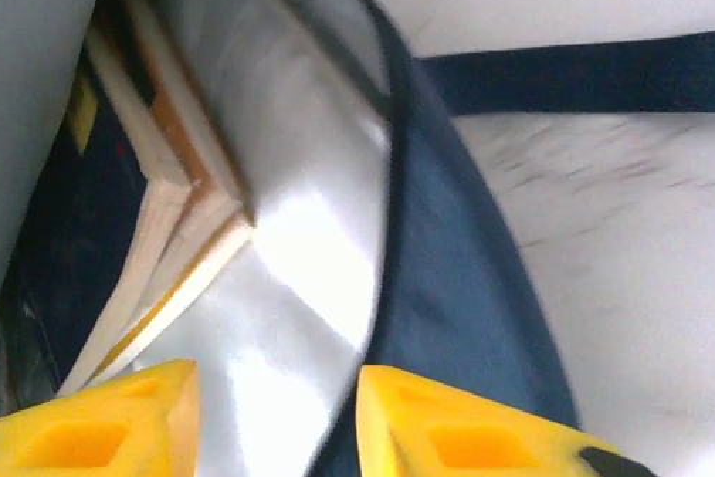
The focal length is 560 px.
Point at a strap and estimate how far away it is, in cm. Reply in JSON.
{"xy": [678, 73], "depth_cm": 17.4}
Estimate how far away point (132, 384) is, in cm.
8.1
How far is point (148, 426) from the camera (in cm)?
6.8
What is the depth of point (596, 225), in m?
0.18
